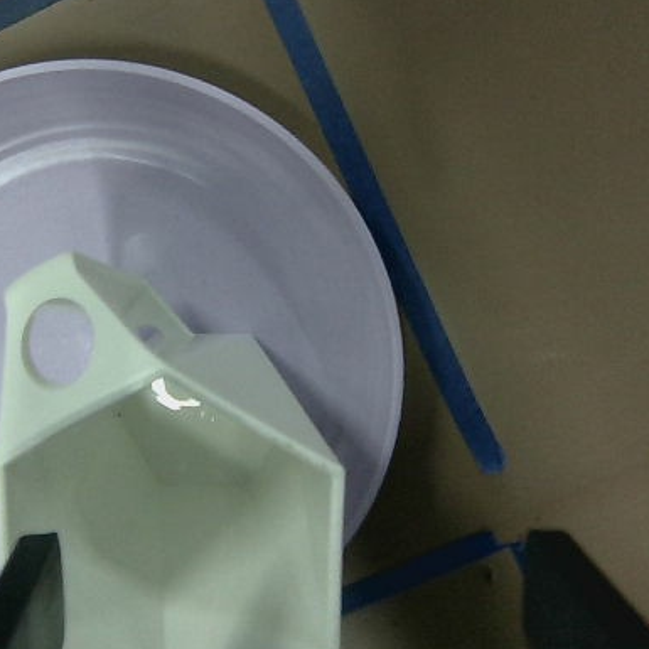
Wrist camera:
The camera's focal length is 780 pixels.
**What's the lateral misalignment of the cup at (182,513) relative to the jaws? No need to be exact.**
Left 3cm

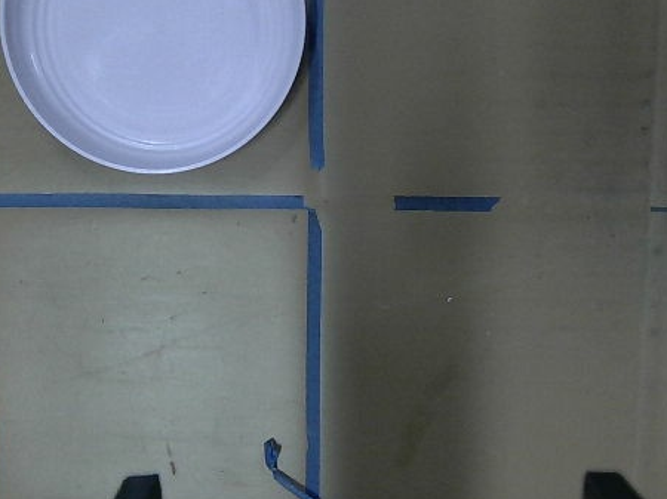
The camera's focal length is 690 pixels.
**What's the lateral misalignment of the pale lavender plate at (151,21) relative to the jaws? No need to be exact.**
Left 13cm

